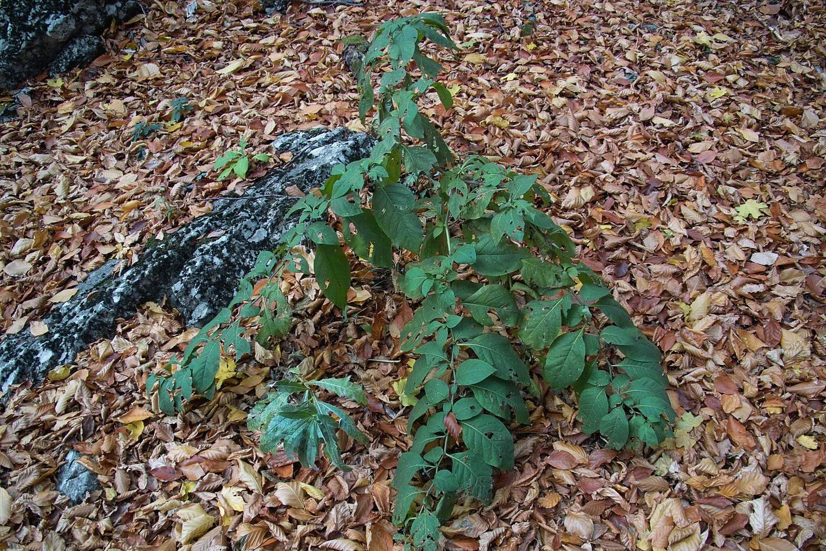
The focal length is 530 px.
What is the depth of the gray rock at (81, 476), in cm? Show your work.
Edge pixels: (69, 451), (98, 489)
Actual span: about 19.7 cm
Apparent span = sqrt((98 - 69)^2 + (489 - 451)^2) = 48 px
Distance from the camera = focal length * actual span / apparent span = 530 * 19.7 / 48 = 217.5 cm
